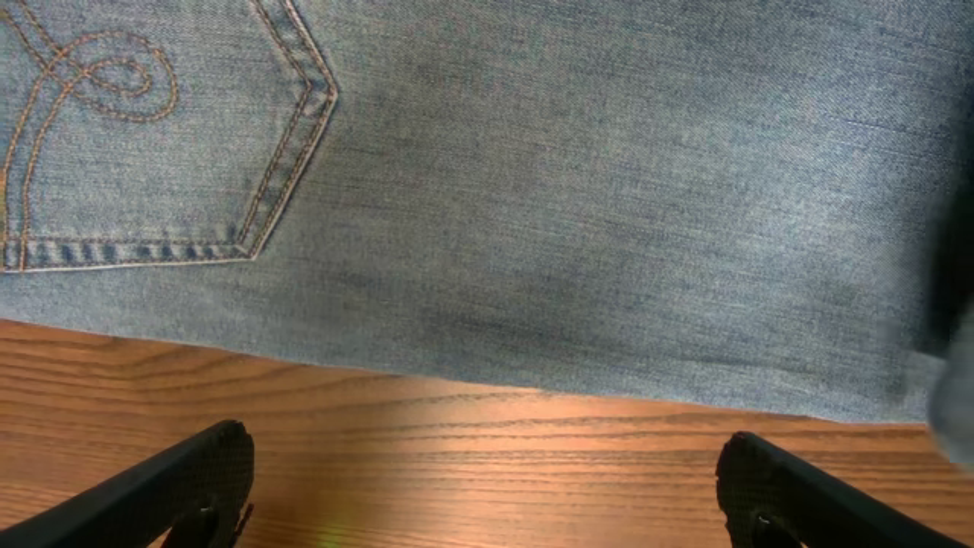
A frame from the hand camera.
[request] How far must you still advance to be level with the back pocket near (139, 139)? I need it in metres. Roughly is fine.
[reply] 0.09 m
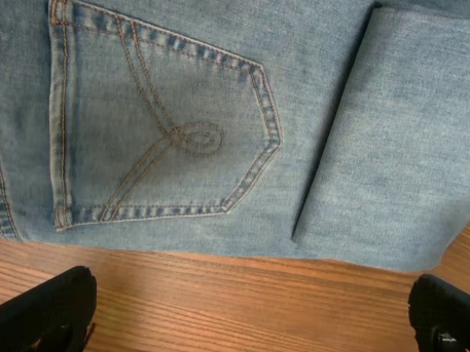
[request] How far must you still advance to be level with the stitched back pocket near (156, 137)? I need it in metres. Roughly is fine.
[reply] 0.13 m
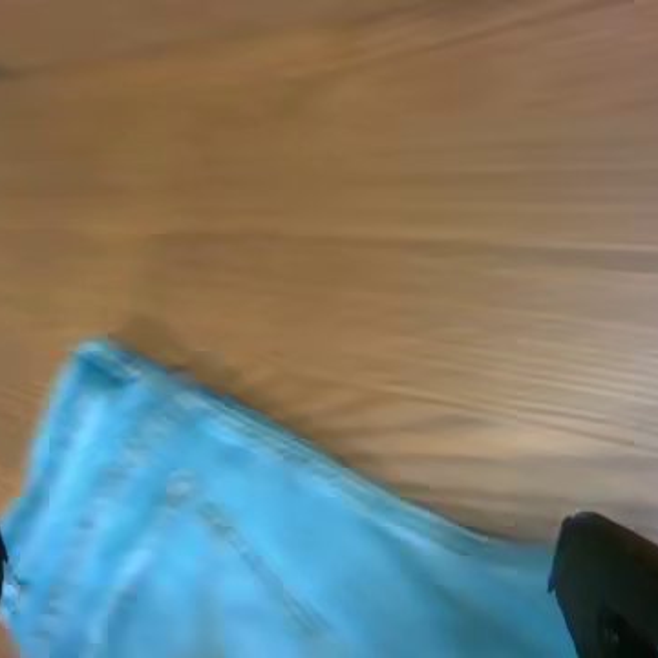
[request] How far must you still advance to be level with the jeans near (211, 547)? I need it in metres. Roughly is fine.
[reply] 0.18 m
